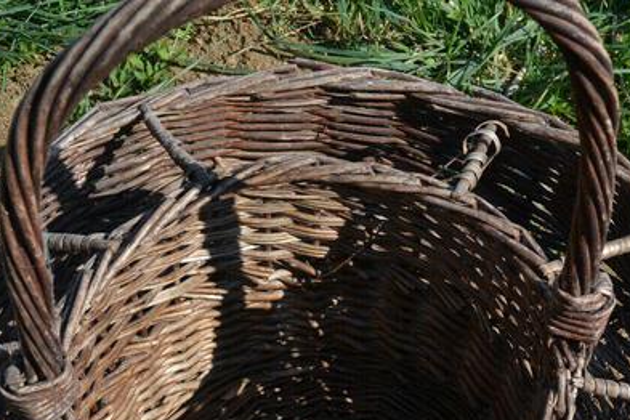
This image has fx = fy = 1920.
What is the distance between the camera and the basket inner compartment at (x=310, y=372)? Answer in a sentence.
Seen from the camera, the basket inner compartment at (x=310, y=372) lies at a depth of 1129 mm.

